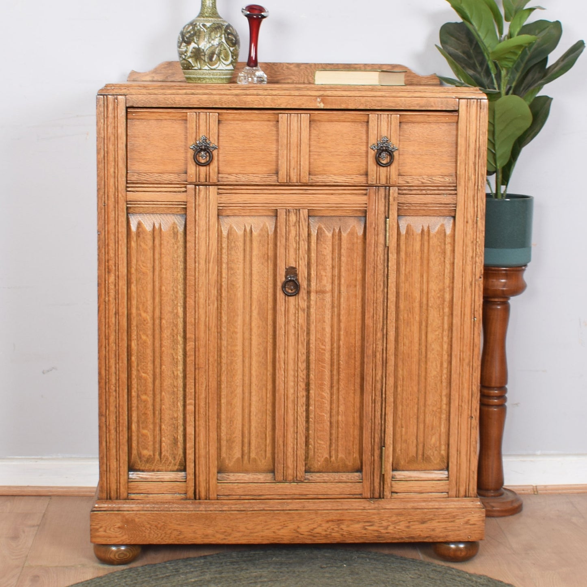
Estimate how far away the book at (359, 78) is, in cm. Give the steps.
Edges: (314, 77), (404, 78)
Actual size ~ 21.7 cm
Size in pixels = sqrt((404 - 314)**2 + (78 - 77)**2) = 90 px
Focal length ~ 820 px
Distance = focal length * actual size / size in pixels = 820 * 21.7 / 90 = 197.7 cm
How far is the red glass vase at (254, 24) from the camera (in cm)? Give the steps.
Edges: (253, 4), (251, 83)
Actual size ~ 21.0 cm
Size in pixels = sqrt((253 - 251)**2 + (83 - 4)**2) = 79 px
Distance = focal length * actual size / size in pixels = 820 * 21.0 / 79 = 218.0 cm
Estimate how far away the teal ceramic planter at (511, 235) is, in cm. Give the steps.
Edges: (509, 193), (507, 267)
Actual size ~ 20.0 cm
Size in pixels = sqrt((509 - 507)**2 + (267 - 193)**2) = 74 px
Distance = focal length * actual size / size in pixels = 820 * 20.0 / 74 = 221.6 cm
